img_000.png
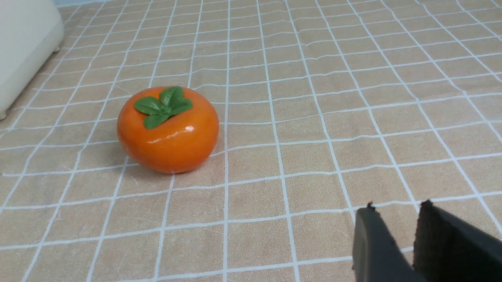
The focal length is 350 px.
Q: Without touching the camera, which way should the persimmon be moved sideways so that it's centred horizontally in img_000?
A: right
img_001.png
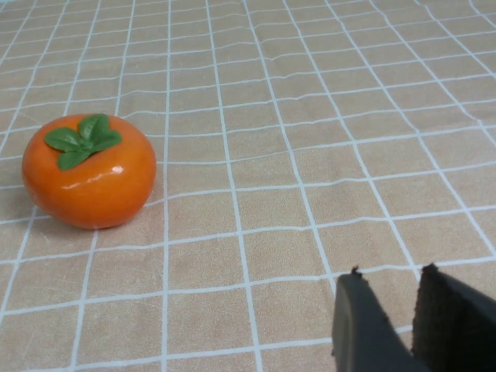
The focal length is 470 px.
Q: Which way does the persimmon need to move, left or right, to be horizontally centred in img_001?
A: right
